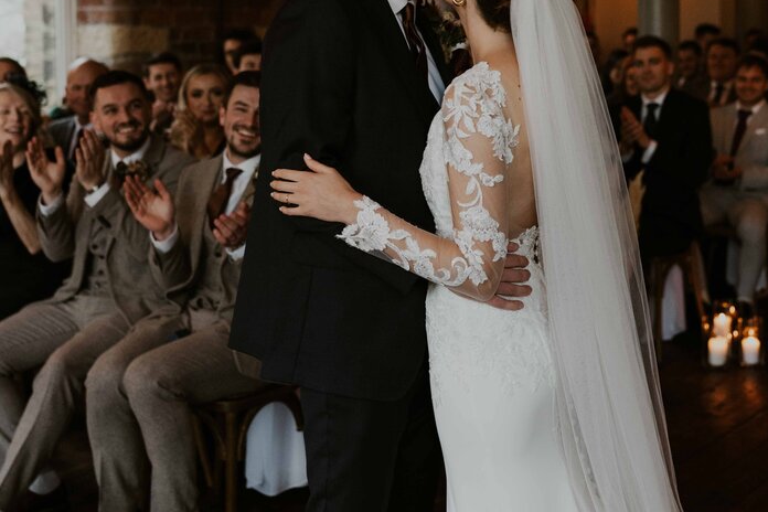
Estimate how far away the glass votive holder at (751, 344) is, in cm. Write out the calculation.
Edges: (749, 317), (751, 367)
Physical size ≈ 21.9 cm
Apparent size = √((751 − 749)² + (367 − 317)²) = 50 px
Focal length ≈ 1340 px
Distance = focal length × physical size ÷ apparent size = 1340 × 21.9 ÷ 50 = 586.9 cm
